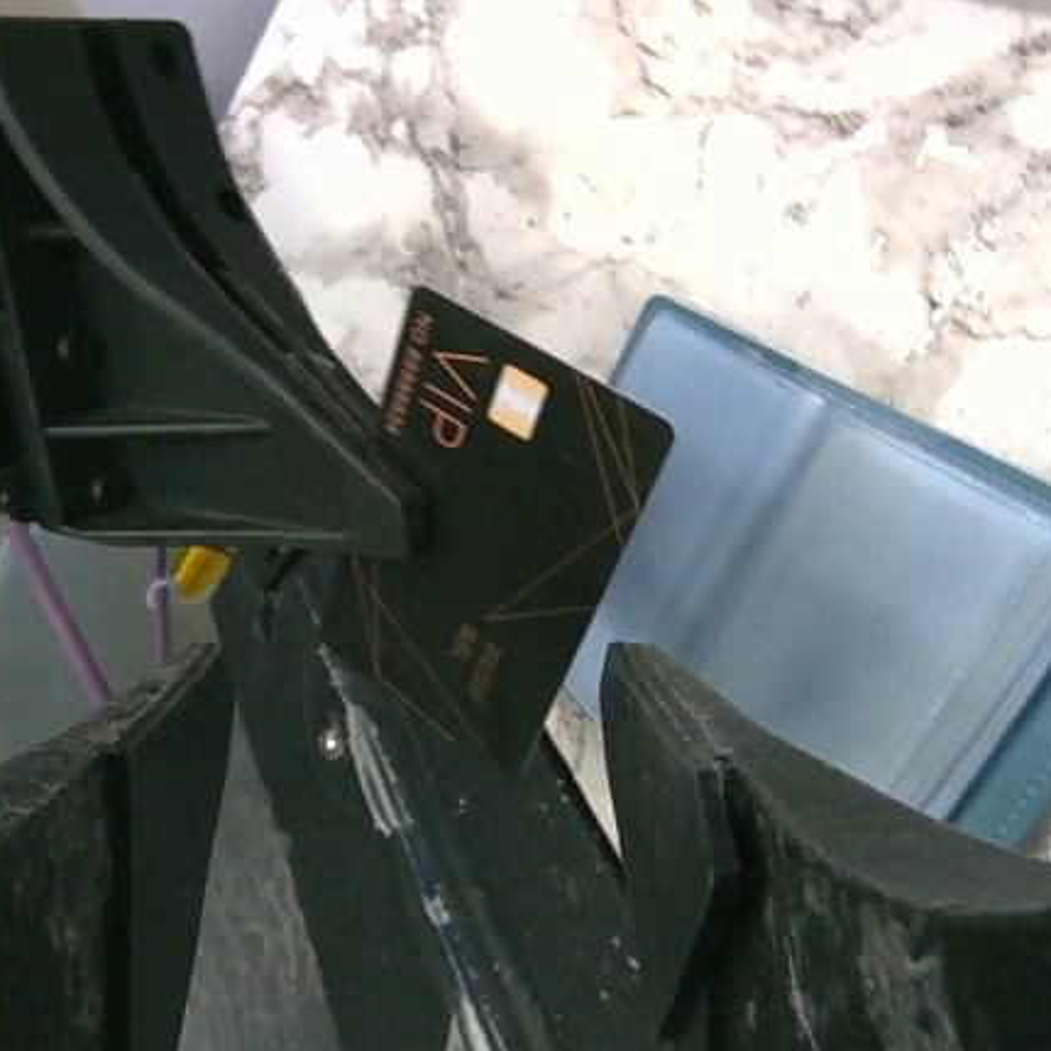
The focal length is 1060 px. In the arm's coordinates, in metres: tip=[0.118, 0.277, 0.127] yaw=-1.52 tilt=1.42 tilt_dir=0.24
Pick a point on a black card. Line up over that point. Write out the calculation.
Black card: pixel (526, 450)
Spot straight below the gripper: (878, 773)
Gap right in the image: about -0.001 m
Gap up in the image: about 0.043 m
Image right, in the arm's axes = (cos(yaw), sin(yaw)) = (cos(-1.52), sin(-1.52)) = (0.051, -0.999)
Image up, in the arm's axes = (-sin(yaw), cos(yaw)) = (0.999, 0.051)
Move = gap right * image right + gap up * image up = -0.001 * (0.051, -0.999) + 0.043 * (0.999, 0.051) = (0.043, 0.003) m
Goal = tip + move = (0.118, 0.277) + (0.043, 0.003) = (0.161, 0.280) m
Length of the move = sqrt(0.043^2 + 0.003^2) = 0.043 m
Already lined up (within 0.02 m)? 0.043 >= 0.02, so no
